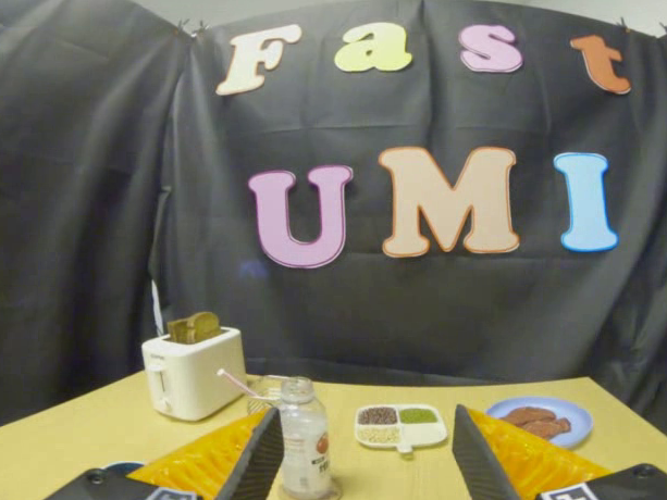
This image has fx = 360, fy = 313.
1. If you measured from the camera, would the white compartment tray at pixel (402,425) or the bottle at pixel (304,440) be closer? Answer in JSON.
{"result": "bottle"}
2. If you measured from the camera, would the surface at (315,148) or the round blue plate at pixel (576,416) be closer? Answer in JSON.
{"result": "round blue plate at pixel (576,416)"}
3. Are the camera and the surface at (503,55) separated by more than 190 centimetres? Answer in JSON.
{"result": false}
